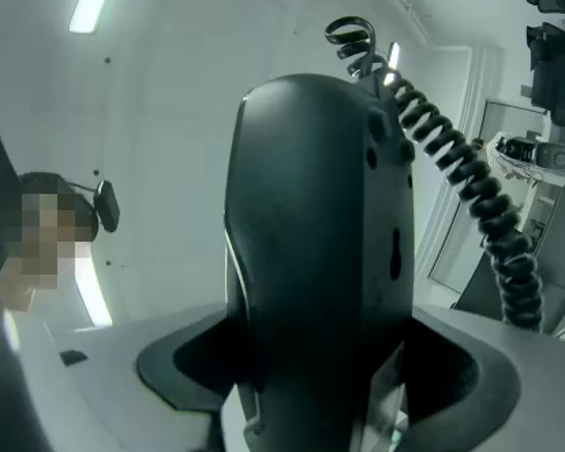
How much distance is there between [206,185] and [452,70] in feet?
14.32

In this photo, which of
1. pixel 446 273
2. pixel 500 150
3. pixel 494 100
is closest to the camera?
pixel 500 150

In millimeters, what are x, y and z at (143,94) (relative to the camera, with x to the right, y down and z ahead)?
(-1330, -1157, 1542)

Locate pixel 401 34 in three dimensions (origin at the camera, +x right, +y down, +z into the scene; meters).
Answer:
(2.032, -3.457, 2.376)

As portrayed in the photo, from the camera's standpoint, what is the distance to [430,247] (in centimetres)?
332.8

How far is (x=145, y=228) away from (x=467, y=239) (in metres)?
4.84

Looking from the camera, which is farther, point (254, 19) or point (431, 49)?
point (431, 49)

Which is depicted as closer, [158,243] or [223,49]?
[223,49]

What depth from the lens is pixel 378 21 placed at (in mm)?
2106

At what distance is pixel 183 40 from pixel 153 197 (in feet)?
5.14

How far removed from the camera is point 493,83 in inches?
70.42

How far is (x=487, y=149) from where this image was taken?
1.62 metres

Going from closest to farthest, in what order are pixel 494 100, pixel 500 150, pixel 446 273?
pixel 500 150 < pixel 494 100 < pixel 446 273

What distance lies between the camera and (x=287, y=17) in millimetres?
1659

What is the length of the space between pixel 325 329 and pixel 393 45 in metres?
3.27

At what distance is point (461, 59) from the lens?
200.3 centimetres

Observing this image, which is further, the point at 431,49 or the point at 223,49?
the point at 431,49

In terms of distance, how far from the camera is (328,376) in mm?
85

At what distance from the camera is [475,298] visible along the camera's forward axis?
0.54 meters

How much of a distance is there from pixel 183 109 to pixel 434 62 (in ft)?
13.83

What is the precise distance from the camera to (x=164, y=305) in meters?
2.55

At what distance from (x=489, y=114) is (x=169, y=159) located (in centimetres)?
477.1

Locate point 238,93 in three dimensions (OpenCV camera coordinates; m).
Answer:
(-0.513, -1.387, 1.934)
